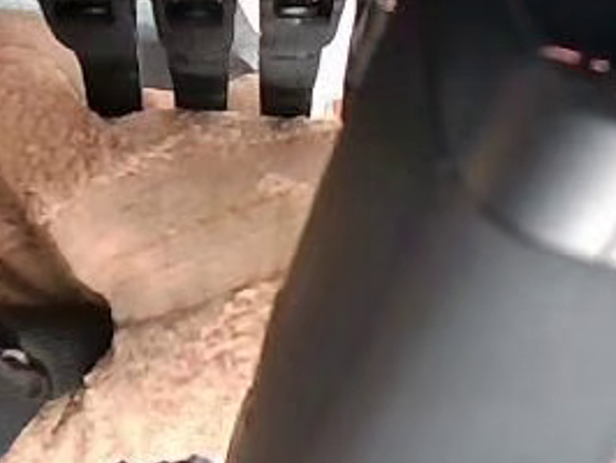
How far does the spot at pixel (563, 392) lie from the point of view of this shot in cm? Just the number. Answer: 6.3
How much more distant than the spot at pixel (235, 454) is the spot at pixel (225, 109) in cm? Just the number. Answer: 8.6
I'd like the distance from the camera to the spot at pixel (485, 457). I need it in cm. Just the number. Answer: 6.9
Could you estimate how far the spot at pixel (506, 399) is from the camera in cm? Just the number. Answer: 6.4
